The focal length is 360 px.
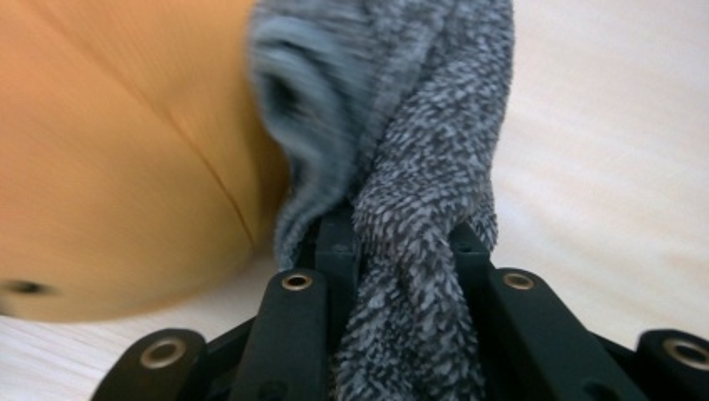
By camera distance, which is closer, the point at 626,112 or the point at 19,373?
the point at 19,373

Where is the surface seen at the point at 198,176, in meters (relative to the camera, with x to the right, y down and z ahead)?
(-0.040, -0.006, 0.094)

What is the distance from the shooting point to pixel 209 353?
63 mm

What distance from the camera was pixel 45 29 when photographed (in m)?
0.07

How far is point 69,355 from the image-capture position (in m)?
0.13

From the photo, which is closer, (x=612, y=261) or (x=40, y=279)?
(x=40, y=279)

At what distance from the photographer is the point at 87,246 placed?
87mm

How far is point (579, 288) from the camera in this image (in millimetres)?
161

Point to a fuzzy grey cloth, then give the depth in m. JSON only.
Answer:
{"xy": [418, 192], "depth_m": 0.079}

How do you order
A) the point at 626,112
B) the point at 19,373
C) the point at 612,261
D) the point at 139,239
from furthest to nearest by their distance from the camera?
the point at 626,112
the point at 612,261
the point at 19,373
the point at 139,239

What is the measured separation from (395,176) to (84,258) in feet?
0.26

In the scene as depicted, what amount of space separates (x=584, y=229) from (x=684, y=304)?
5.4cm

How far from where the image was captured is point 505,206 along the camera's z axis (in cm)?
17.1

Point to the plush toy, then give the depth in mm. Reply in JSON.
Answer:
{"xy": [117, 167], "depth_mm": 81}

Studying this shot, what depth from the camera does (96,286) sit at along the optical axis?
0.10m

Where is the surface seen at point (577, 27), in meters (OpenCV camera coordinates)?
(0.136, -0.105, 0.220)

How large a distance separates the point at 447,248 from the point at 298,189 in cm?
4.1

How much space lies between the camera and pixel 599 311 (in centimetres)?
15.8

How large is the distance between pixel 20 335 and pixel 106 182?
9.5cm
